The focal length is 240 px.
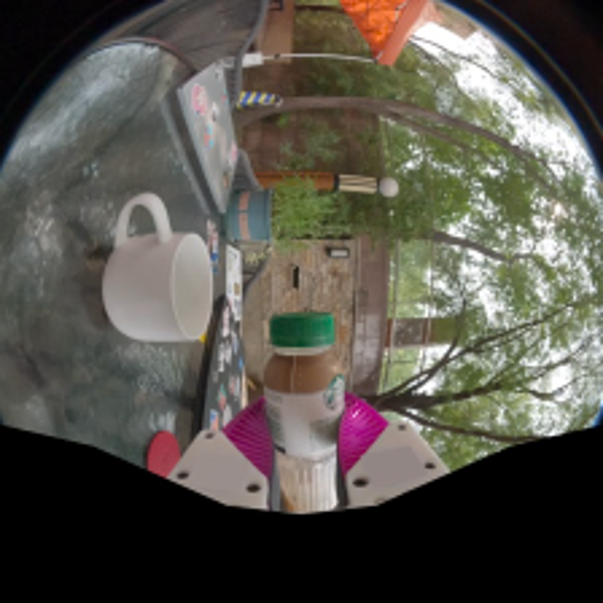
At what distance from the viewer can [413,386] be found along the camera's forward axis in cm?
366.5

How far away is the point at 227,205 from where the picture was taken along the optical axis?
0.524 metres

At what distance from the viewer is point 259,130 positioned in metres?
2.801

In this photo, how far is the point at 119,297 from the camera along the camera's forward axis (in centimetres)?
14.5

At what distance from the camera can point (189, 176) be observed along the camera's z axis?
12.93 inches

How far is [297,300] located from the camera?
3575mm

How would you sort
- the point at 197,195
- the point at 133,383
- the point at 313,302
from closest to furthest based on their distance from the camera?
the point at 133,383 → the point at 197,195 → the point at 313,302

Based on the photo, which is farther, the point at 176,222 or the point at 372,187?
the point at 372,187

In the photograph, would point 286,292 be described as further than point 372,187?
Yes

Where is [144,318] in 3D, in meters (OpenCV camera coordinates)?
(-0.121, 0.015, 0.152)

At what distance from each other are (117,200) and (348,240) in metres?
3.428

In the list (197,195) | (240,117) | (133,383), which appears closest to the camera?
(133,383)

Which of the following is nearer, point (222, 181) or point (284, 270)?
point (222, 181)

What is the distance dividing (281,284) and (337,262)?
2.959ft

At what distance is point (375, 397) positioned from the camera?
3.778 m

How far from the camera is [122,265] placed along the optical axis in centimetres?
14.5

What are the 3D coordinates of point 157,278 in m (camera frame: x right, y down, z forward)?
(-0.102, -0.015, 0.144)

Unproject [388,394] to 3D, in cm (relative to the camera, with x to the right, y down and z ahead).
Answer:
(154.9, 166.9, 374.1)

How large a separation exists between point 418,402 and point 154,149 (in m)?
4.519

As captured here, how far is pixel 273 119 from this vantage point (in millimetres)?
2747

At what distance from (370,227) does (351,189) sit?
0.601 meters

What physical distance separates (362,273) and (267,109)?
9.149 ft

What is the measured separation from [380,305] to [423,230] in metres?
1.384
